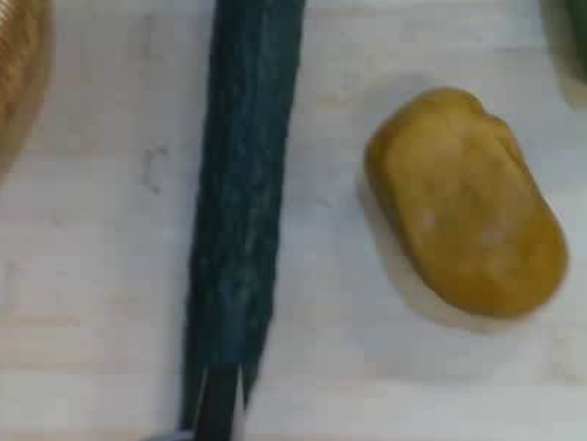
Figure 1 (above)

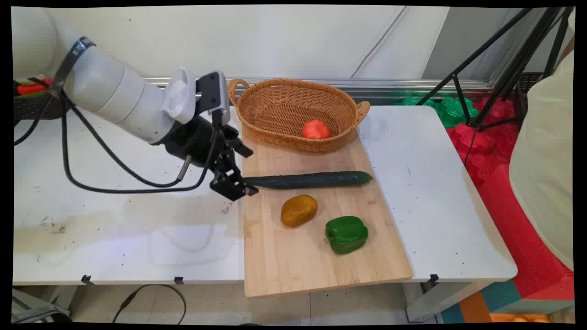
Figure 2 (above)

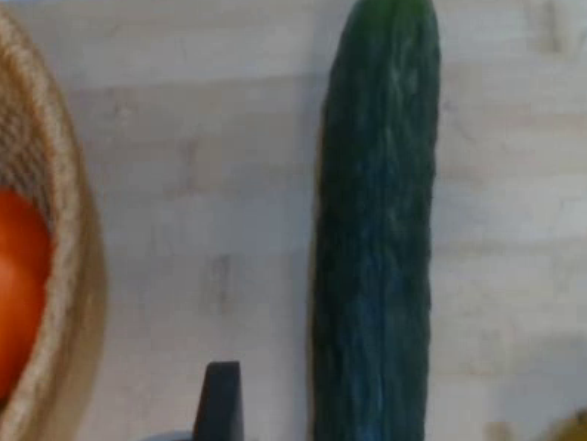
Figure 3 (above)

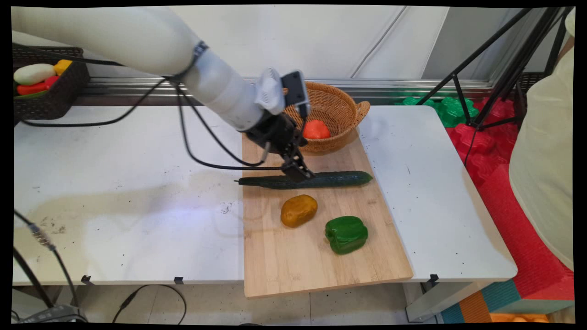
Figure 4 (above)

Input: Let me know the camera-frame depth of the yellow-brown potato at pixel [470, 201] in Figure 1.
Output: Approximately 33 centimetres.
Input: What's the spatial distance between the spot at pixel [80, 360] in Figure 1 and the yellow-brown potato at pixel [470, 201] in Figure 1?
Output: Approximately 17 centimetres.
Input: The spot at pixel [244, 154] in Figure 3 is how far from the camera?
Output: Approximately 35 centimetres.
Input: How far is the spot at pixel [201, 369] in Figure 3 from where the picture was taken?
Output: Approximately 32 centimetres.
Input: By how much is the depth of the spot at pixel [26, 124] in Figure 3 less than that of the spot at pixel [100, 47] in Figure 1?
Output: 8 centimetres.
